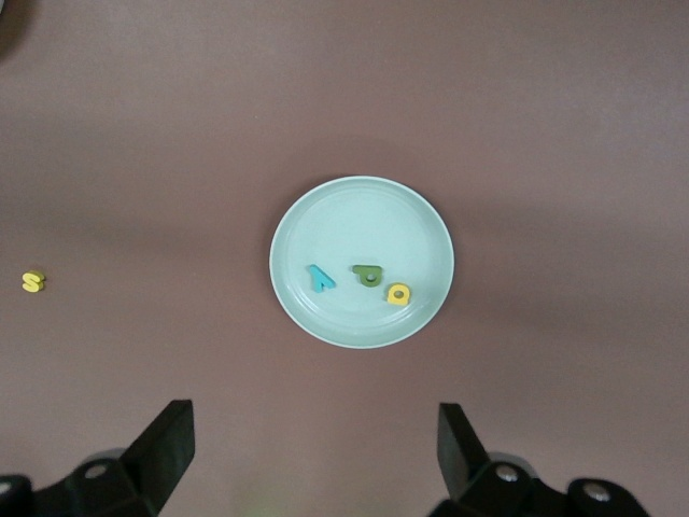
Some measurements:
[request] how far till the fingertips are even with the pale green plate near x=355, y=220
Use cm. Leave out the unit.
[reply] 30
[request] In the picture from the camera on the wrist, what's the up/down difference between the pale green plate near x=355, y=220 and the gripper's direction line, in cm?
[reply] up by 7
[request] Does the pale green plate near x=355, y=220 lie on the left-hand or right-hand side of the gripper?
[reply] right
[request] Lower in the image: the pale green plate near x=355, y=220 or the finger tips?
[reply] the finger tips
